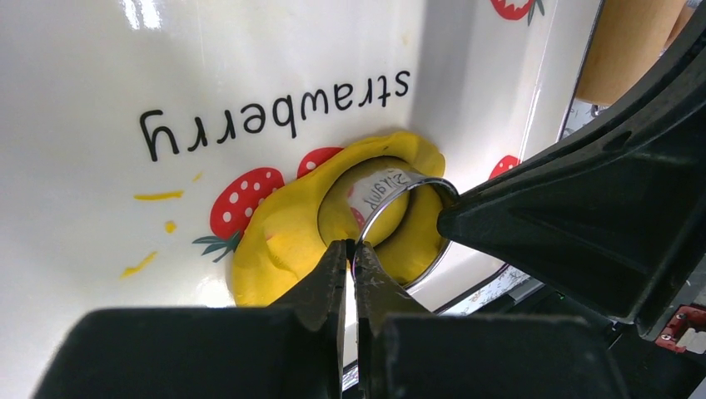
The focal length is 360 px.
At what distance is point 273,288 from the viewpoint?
15.7 centimetres

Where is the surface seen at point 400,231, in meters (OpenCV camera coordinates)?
(0.023, 0.014, 0.184)

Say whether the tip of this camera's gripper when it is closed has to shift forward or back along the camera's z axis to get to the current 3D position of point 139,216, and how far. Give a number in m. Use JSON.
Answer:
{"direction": "back", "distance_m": 0.030}

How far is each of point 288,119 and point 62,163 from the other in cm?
7.0

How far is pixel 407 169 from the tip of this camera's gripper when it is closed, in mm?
44

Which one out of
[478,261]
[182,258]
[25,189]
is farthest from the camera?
[478,261]

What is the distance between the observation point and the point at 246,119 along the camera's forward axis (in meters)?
0.125

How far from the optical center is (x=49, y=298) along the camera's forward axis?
0.115m

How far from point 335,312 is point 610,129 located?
0.373 ft

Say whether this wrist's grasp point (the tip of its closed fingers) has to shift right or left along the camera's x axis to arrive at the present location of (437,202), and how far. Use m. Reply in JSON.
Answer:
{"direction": "right", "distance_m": 0.041}

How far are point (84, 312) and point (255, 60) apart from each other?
10.5 cm

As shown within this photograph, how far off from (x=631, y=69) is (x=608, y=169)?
0.452ft

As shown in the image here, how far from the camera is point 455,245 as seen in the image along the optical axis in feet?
0.810

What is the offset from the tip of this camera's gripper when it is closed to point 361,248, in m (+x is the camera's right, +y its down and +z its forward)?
(0.005, -0.002, -0.017)

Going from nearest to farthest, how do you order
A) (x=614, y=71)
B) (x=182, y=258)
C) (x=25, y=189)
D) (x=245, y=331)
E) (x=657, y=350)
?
(x=245, y=331), (x=25, y=189), (x=182, y=258), (x=614, y=71), (x=657, y=350)

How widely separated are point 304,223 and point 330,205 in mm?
14

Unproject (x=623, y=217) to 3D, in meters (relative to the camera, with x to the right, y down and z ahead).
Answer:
(0.092, 0.005, 0.121)

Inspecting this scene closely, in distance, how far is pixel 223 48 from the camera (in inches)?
4.34

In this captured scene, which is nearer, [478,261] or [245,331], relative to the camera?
[245,331]

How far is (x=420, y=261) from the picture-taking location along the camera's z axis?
0.176m

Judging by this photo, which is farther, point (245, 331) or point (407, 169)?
point (407, 169)

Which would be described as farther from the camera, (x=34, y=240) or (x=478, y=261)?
(x=478, y=261)

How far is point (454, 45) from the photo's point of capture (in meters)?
0.163

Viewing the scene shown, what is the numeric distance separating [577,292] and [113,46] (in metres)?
0.171

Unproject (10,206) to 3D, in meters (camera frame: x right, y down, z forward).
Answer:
(-0.095, 0.001, 0.098)

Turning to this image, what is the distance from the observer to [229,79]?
115mm

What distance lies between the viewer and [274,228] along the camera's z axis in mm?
147
